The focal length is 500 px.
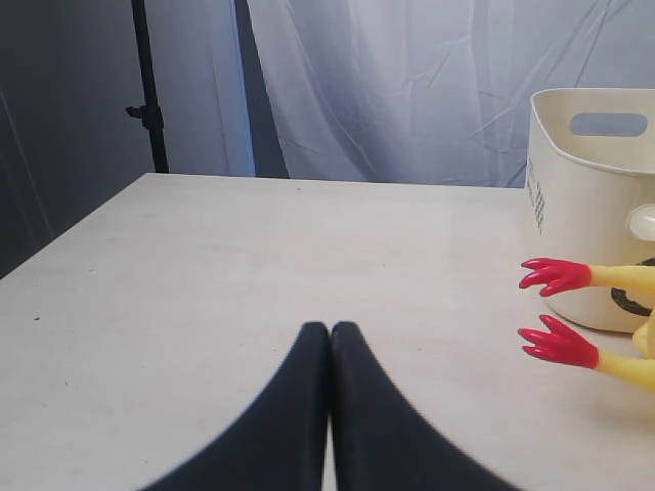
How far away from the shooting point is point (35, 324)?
17.65 inches

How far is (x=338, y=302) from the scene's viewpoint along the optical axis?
46.1 cm

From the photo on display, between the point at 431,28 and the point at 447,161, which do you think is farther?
the point at 447,161

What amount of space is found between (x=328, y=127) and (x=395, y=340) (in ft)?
1.947

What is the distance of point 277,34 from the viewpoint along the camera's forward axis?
0.889m

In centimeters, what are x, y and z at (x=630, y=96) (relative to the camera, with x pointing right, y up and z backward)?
(31.6, 13.1, -52.9)

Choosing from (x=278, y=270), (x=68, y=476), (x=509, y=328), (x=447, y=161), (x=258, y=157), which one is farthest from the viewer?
(x=258, y=157)

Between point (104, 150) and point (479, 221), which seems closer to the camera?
point (479, 221)

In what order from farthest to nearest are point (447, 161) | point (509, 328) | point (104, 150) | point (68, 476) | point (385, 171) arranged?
1. point (104, 150)
2. point (385, 171)
3. point (447, 161)
4. point (509, 328)
5. point (68, 476)

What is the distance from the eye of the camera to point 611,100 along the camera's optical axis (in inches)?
21.08

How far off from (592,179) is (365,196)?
1.106ft

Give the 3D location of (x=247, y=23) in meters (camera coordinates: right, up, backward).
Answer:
(-0.148, 0.374, -0.949)

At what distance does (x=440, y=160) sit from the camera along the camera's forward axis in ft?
2.793

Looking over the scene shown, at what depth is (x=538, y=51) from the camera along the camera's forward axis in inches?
28.30

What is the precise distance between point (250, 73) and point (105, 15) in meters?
0.357

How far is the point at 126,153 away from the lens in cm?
123.8

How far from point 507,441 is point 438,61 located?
0.594 metres

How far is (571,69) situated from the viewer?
28.15 inches

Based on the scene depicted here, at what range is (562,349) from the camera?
288mm

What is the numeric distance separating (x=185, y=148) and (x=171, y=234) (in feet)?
2.012

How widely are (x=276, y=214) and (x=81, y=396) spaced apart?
311 mm

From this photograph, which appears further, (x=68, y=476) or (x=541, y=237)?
(x=541, y=237)

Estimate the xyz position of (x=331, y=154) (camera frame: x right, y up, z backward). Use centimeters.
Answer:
(0.9, 13.1, -97.0)
